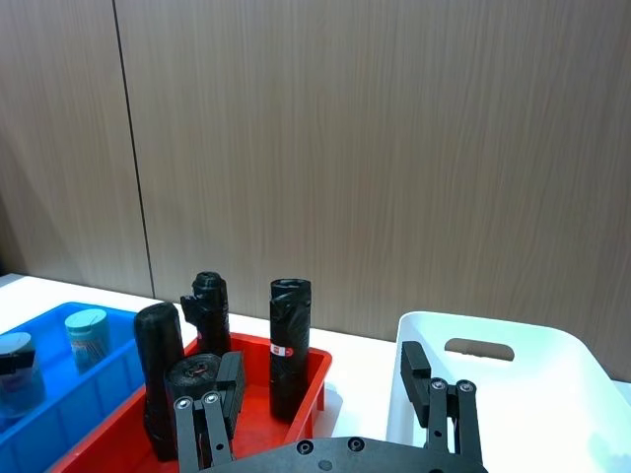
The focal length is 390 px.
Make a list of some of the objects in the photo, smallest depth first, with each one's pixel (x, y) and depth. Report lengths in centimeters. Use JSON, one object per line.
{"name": "black plastic bag roll", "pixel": [193, 376], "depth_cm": 28.0}
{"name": "black plastic bag roll", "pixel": [157, 331], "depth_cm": 35.5}
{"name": "red plastic bin", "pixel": [120, 444], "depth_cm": 36.6}
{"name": "blue plastic bin", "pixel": [75, 403], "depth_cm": 40.6}
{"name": "black plastic bag roll", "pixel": [290, 299], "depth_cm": 41.6}
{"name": "white plastic bin", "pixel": [552, 408], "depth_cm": 43.4}
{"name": "black plastic bag roll", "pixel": [207, 308], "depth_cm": 44.5}

